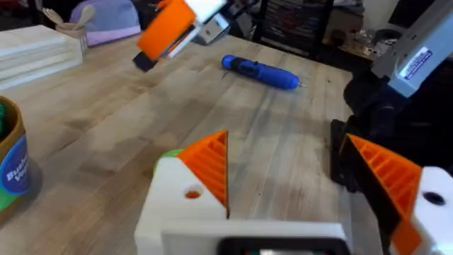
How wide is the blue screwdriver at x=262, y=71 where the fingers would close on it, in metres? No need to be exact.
0.05 metres
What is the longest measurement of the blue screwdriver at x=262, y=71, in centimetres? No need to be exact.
24 centimetres
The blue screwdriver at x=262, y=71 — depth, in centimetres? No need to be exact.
67 centimetres
